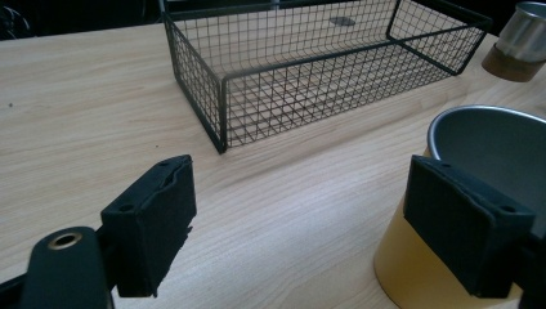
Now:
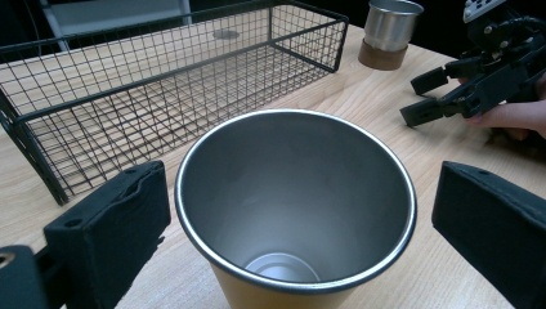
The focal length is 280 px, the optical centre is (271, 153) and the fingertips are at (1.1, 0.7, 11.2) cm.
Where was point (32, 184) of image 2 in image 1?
[195, 131]
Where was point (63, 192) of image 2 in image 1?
[226, 143]
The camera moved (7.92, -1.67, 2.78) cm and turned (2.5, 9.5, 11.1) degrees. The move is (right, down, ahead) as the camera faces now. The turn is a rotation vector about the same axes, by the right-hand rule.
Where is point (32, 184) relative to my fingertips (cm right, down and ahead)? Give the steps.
In image 1: (195, 131)
Lens distortion: small
Corrected for the turn = (195, 131) rotated by (-2.5, -9.5, -11.1) degrees = (141, 163)
Disparity in x = 141 - 32 = 109 px
Pixels from centre = 141 - 271 = -130 px
Depth = (focal length * move right - pixels from centre * move ahead) / disparity = (280 * 7.92 - (-130) * 2.78) / 109 = (2217.6 - (-361.4)) / 109 = 2579 / 109 = 23.7 cm
Right of the camera: about -20.5 cm
Down from the camera: about 2.6 cm
From the fingertips = (right, down, depth) - fingertips = (-20.5, 2.6, 23.7) - (1.1, 0.7, 11.2) = (-21.6, 1.9, 12.5) cm
Between the fingers? no
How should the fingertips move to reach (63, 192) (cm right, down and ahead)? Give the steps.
In image 1: (226, 143)
Lens distortion: small
Corrected for the turn = (226, 143) rotated by (-2.5, -9.5, -11.1) degrees = (177, 169)
Disparity in x = 177 - 63 = 114 px
Pixels from centre = 177 - 271 = -94 px
Depth = (focal length * move right - pixels from centre * move ahead) / disparity = (280 * 7.92 - (-94) * 2.78) / 114 = (2217.6 - (-261.32)) / 114 = 2478.92 / 114 = 21.7 cm
Right of the camera: about -16.3 cm
Down from the camera: about 3.0 cm
From the fingertips = (right, down, depth) - fingertips = (-16.3, 3.0, 21.7) - (1.1, 0.7, 11.2) = (-17.4, 2.3, 10.5) cm
Between the fingers? no
